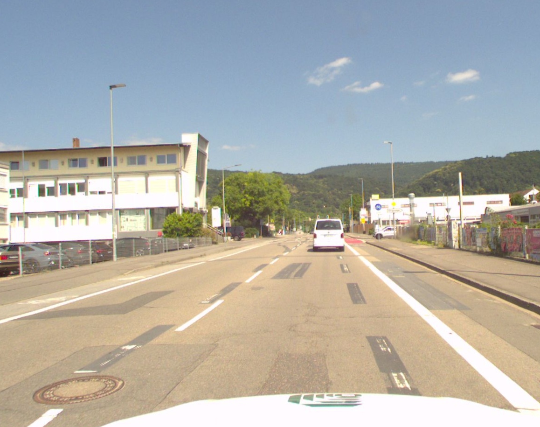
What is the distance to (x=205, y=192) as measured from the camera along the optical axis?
59.7 metres

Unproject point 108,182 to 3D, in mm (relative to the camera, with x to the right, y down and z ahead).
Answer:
(-17758, -3383, 53114)

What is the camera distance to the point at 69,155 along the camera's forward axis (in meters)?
55.4

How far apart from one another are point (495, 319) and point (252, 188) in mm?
67936

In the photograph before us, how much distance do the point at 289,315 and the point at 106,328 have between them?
9.70 ft

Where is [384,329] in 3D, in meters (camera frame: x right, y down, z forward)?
(1.72, 1.71, 6.56)

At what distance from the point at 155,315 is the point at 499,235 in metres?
14.1

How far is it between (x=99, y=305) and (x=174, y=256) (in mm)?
18148

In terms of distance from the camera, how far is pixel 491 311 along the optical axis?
305 inches

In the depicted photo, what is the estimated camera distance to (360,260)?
773 inches

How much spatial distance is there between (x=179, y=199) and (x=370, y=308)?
45173mm

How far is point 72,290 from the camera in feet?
47.7

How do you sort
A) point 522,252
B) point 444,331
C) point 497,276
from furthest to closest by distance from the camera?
point 522,252 → point 497,276 → point 444,331

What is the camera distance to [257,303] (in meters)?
9.30

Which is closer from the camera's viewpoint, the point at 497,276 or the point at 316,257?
the point at 497,276

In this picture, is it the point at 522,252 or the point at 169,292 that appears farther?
the point at 522,252

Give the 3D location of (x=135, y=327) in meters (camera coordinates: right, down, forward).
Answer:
(-2.08, 1.79, 7.39)

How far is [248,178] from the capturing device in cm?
7744

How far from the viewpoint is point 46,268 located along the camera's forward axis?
63.8 ft

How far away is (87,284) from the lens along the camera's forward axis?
16283 millimetres

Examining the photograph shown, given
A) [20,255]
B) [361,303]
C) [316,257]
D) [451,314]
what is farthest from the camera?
[316,257]

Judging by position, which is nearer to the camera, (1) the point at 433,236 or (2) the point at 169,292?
(2) the point at 169,292

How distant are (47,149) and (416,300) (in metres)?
53.3
